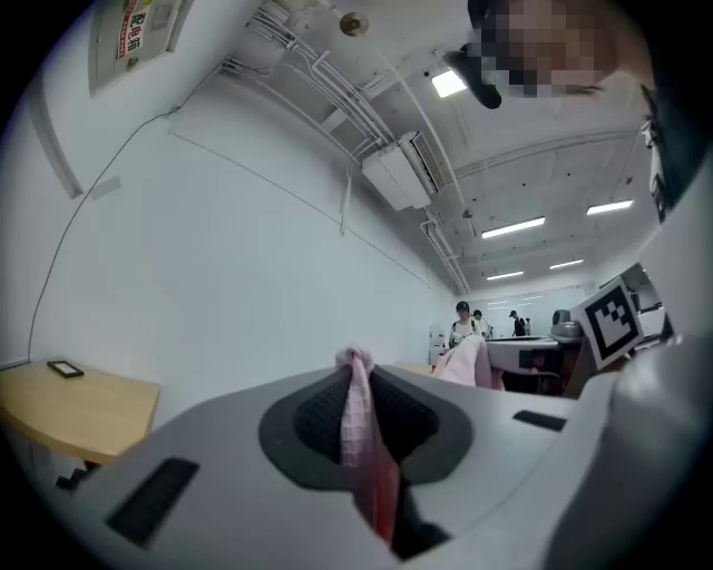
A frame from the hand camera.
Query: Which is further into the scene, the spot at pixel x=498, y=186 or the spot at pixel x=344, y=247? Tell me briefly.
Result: The spot at pixel x=498, y=186, it's more distant.
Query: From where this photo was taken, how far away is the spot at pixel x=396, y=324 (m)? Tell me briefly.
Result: Its depth is about 1.92 m.
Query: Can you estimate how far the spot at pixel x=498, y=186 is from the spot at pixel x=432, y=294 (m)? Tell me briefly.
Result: ~2.24 m
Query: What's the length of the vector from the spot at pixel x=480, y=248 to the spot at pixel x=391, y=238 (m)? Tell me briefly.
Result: Somewhere around 3.16 m.
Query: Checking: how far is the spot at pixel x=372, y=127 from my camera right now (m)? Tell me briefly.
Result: The camera is 1.26 m from the spot at pixel x=372, y=127.
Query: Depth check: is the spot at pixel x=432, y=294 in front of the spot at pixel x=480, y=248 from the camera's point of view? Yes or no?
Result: yes
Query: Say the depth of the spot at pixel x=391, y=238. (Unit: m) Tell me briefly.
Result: The camera is 2.15 m from the spot at pixel x=391, y=238.
